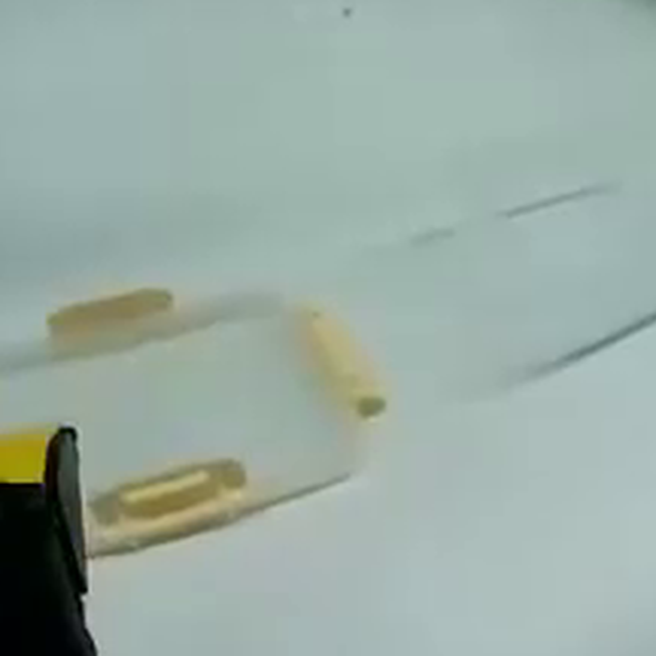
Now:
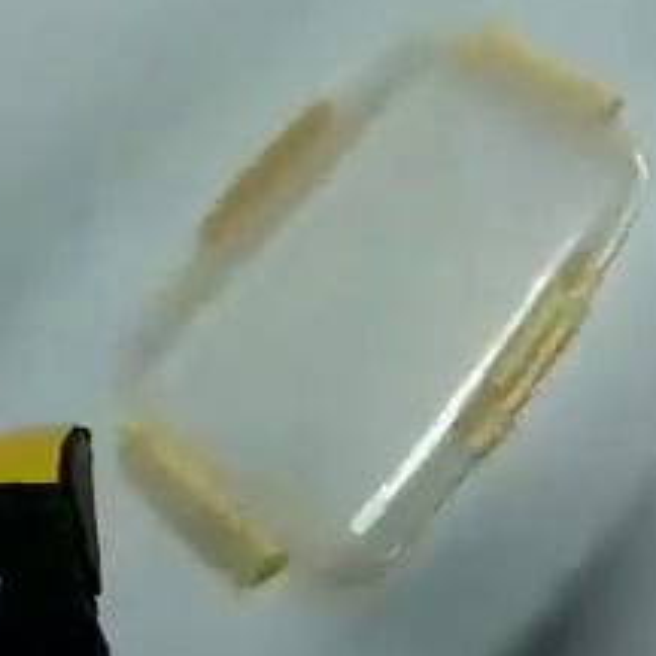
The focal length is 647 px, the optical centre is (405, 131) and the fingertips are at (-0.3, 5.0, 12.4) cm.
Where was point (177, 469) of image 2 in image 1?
out of view
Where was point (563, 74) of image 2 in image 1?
[348, 370]
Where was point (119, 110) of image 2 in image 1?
[67, 226]
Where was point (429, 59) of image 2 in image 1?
[272, 311]
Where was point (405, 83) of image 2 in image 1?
[242, 318]
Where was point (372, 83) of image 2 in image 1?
[219, 305]
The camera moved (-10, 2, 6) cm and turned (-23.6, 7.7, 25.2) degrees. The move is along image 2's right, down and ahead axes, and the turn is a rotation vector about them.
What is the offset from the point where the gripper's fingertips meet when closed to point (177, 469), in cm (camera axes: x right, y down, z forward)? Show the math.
Same point in image 1: out of view, so can't triangulate
Depth by eye ≈ 17.3 cm
Right of the camera ≈ -7.1 cm
Down from the camera ≈ 10.6 cm
Offset = (right, down, depth) − fingertips = (-7.1, 10.6, 17.3) − (-0.3, 5.0, 12.4) = (-6.8, 5.6, 4.9) cm
Would the fingertips close on that exact spot? no
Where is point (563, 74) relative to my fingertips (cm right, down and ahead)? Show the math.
Same point in image 1: (348, 370)
Lens distortion: small
Without the rotation = (348, 370) rotated by (23.6, -7.7, -25.2) degrees = (313, 122)
Parallax in x = 313 − 563 = -250 px
Pixels from centre = 313 − 405 = -92 px
Depth = (focal length × move right − pixels from centre × move ahead) ÷ parallax = (647 × (-10) − (-92) × 6) ÷ (-250) = (-6470 − (-552)) ÷ (-250) = -5918 ÷ (-250) = 23.7 cm
Right of the camera = (x − centre x) × depth ÷ focal length = (563 − 405) × 23.7 ÷ 647 = 5.8 cm
Down from the camera = (y − centre y) × depth ÷ focal length = (74 − 131) × 23.7 ÷ 647 = -2.1 cm
Offset = (right, down, depth) − fingertips = (5.8, -2.1, 23.7) − (-0.3, 5.0, 12.4) = (6.1, -7.1, 11.3) cm
Would the fingertips close on that exact spot? no
